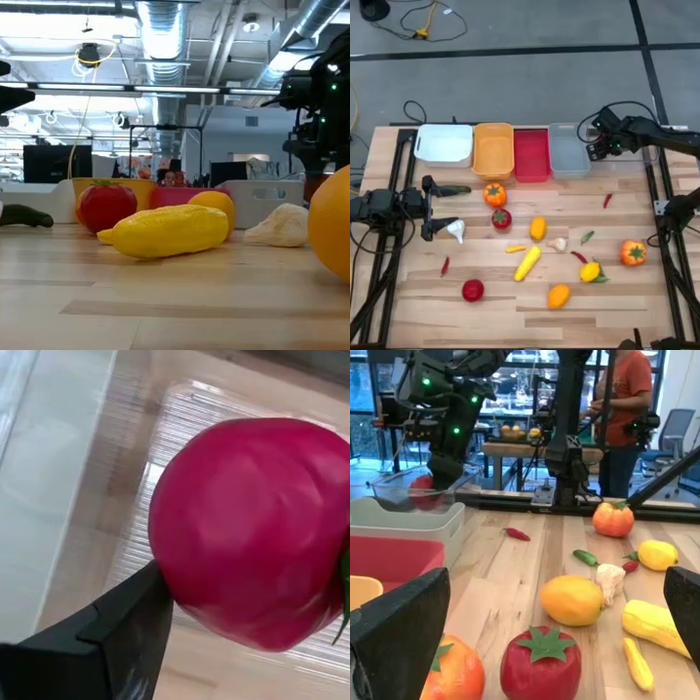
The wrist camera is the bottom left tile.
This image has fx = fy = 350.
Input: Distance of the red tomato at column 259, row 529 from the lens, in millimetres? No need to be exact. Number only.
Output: 77
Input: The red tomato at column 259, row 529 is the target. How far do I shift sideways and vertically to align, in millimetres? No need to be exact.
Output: left by 4 and up by 26
